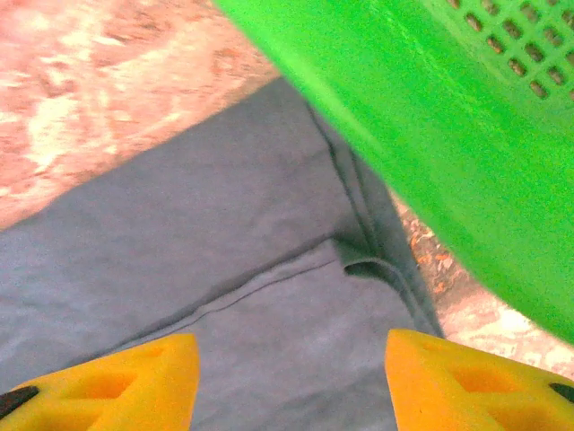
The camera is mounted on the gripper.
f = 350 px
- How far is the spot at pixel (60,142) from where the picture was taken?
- Around 20.6 centimeters.
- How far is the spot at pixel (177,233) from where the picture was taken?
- Around 20.0 centimeters.
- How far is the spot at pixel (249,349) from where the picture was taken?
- Around 20.8 centimeters.
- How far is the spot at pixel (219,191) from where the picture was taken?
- Around 18.4 centimeters.
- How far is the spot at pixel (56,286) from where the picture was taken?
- Around 24.2 centimeters.
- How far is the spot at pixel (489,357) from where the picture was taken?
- Around 7.3 centimeters.
